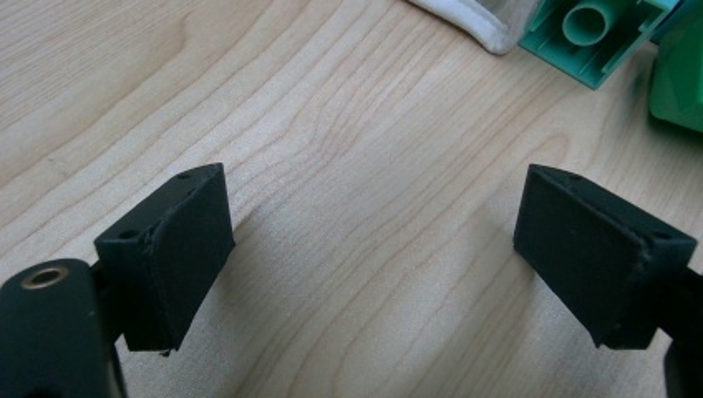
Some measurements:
Distance of the surface at (50, 143) from the lens? (in cm)
11.2
Which lies at a shorter distance from the camera: the surface at (445, 373) or the surface at (22, 347)?
surface at (22, 347)
Looking at this photo, what's the depth of the surface at (388, 354)? (in cm)
9.0
Can you tell how far the surface at (562, 364) is from the camera? (in cm)
9.0
depth from camera for the surface at (556, 178)
(in cm)
7.8
Estimate how far from the lens the surface at (227, 359) is. (in cm)
8.9
how far is the surface at (50, 143) from the surface at (556, 178) in real life
(in cm)
14.3
